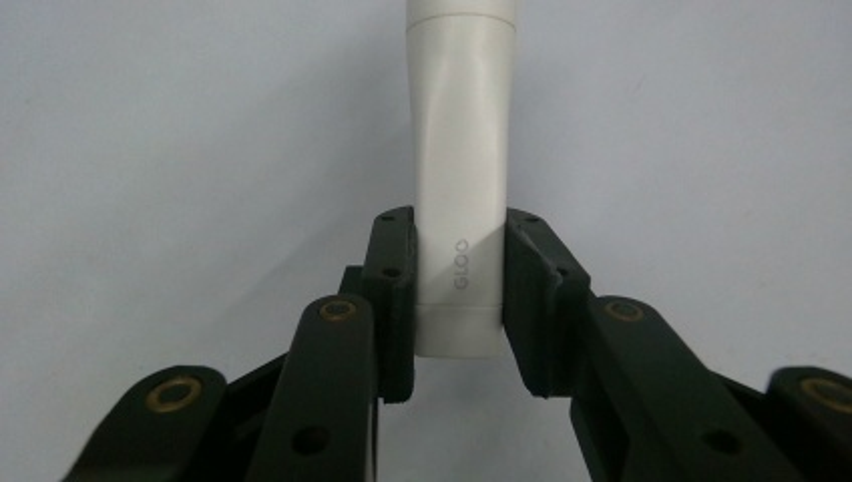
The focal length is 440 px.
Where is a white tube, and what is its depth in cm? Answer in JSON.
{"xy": [459, 29], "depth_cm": 8.8}
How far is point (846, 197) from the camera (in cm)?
13.7
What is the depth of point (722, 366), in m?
0.13
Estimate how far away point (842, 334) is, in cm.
13.4
